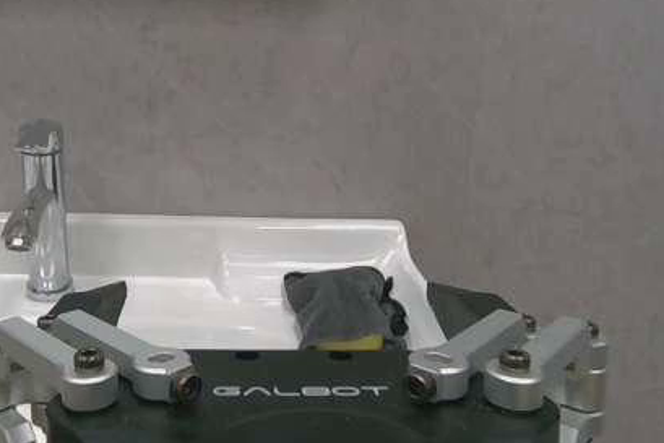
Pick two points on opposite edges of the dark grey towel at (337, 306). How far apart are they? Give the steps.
Physical size ~ 11.0 cm
Opposite edges: (293, 308), (402, 305)
Size in the image = sqrt((402 - 293)**2 + (308 - 305)**2) = 109 px
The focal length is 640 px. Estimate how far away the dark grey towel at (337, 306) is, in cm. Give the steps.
Distance from the camera = focal length * physical size / size in the image = 640 * 11.0 / 109 = 64.6 cm
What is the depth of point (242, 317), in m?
0.677
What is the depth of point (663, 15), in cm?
73.9
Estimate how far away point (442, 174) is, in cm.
76.9
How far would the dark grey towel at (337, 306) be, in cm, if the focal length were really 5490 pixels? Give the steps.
Distance from the camera = focal length * physical size / size in the image = 5490 * 11.0 / 109 = 554.0 cm
